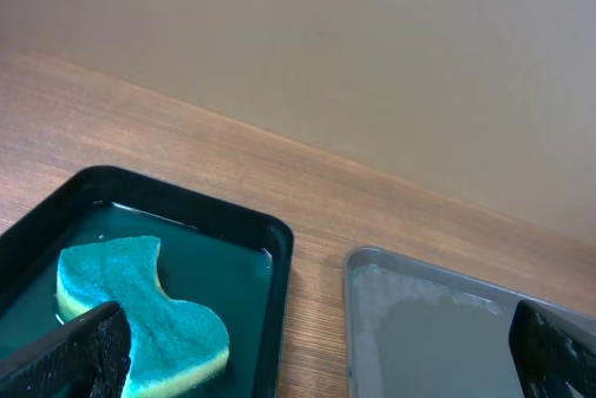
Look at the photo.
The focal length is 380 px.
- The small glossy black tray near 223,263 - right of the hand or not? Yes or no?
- No
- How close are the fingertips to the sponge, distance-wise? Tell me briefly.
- Distance from the fingertips to the sponge: 0.207 m.
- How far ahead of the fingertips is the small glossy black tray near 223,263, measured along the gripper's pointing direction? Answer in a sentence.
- Only counting the approach direction, the small glossy black tray near 223,263 is forward of the fingertip plane by 0.199 m.
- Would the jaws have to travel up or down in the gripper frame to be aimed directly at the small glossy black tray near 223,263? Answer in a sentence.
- To aim directly at the small glossy black tray near 223,263, the end effector must shift, in its own frame, down.
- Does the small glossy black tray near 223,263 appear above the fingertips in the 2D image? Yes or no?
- Yes.
